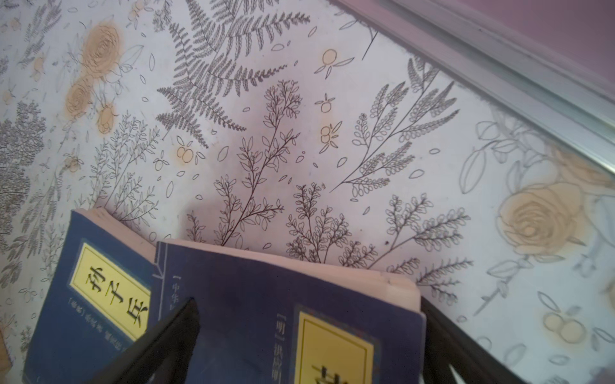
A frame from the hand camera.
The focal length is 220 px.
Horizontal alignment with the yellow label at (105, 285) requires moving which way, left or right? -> left
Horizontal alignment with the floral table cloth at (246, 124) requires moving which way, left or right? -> left
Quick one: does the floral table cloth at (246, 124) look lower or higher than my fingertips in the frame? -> The floral table cloth at (246, 124) is higher in the frame.
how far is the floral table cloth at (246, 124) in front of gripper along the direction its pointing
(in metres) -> Estimated 0.074 m.
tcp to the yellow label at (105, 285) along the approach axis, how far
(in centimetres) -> About 3.5 cm.
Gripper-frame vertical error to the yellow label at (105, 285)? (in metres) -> Shift 0.026 m down.
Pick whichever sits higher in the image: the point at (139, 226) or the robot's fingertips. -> In the image, the point at (139, 226) appears higher than the robot's fingertips.
